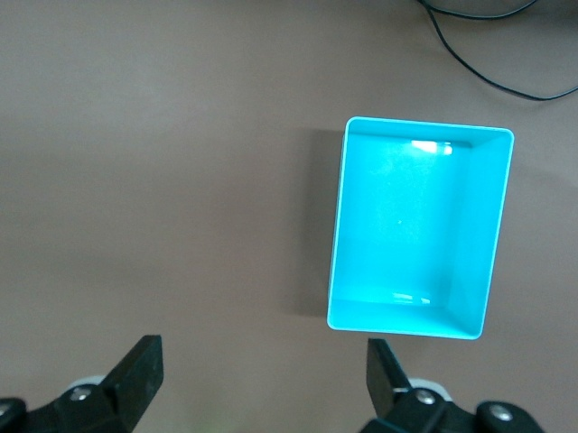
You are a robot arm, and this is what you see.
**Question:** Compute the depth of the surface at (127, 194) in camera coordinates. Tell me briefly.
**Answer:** The camera depth at the surface at (127, 194) is 617 millimetres.

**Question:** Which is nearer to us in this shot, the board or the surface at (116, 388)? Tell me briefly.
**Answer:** I can't see the board here.

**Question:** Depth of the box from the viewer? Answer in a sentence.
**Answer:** The distance between the lens and the box is 615 millimetres.

